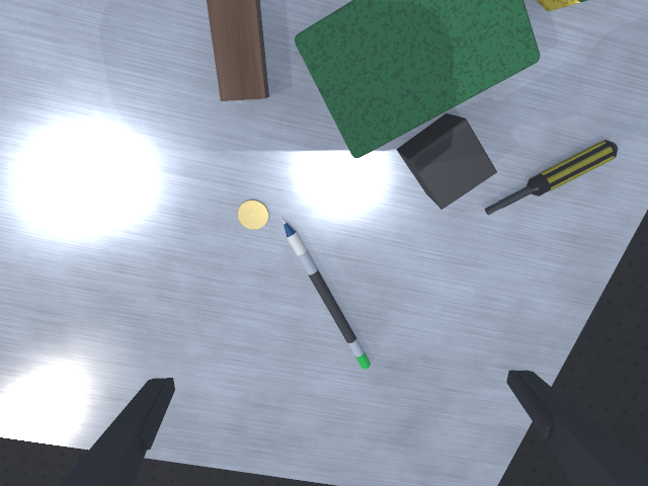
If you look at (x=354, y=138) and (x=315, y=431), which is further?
(x=315, y=431)

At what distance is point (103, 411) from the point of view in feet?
1.112

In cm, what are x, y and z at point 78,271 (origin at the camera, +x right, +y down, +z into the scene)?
(-17.7, 2.1, 29.0)

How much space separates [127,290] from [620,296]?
3.868 ft

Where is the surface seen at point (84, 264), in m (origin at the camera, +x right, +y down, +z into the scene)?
(-0.172, 0.015, 0.289)

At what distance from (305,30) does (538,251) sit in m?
0.217

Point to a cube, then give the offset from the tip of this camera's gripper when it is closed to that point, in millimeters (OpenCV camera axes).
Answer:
[447,159], offset (64, -85, 115)

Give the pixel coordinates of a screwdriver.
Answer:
(562, 173)

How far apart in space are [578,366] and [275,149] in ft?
3.952

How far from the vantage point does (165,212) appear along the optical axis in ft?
0.904

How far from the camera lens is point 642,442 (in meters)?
1.246

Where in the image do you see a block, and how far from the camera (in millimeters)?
(238, 49), 220 millimeters

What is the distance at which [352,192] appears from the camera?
0.274 meters

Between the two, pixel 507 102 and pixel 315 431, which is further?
pixel 315 431

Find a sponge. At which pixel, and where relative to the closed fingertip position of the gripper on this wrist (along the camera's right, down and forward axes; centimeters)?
(411, 61), offset (4.0, -13.3, 9.8)

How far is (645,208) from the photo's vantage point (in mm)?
283

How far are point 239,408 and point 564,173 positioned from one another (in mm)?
300

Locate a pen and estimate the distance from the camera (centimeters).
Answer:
(326, 295), 29.4 centimeters

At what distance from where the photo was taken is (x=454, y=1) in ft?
0.664

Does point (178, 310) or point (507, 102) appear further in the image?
point (178, 310)

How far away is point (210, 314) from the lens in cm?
30.6

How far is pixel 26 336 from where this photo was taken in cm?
31.0

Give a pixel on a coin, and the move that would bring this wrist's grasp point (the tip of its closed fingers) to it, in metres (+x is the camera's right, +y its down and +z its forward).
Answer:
(253, 214), offset (-0.053, -0.058, 0.161)
